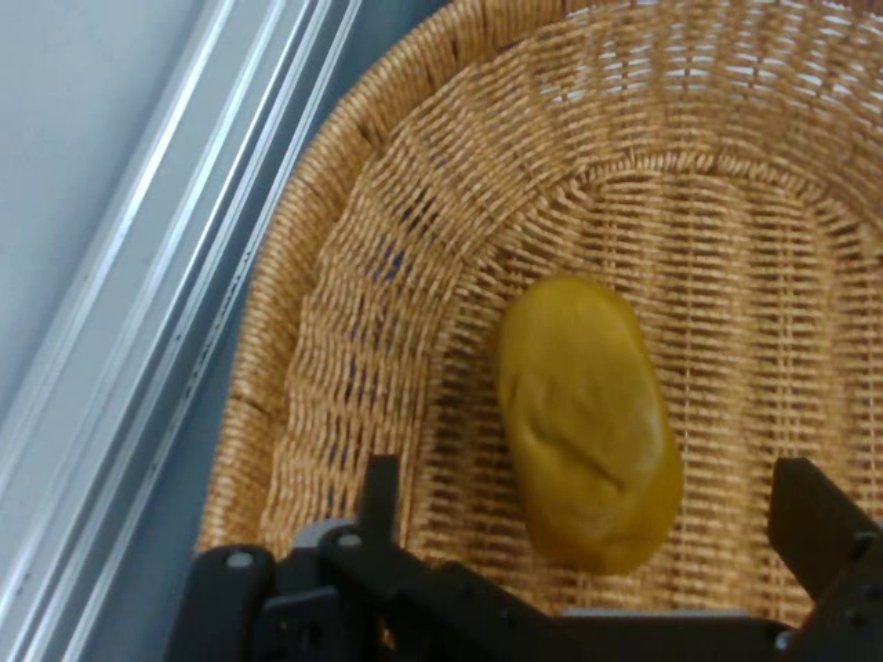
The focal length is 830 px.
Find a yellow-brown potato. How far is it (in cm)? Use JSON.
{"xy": [587, 421], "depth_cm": 23.4}
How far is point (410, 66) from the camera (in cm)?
26.7
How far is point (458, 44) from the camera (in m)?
0.272
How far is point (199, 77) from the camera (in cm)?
43.8
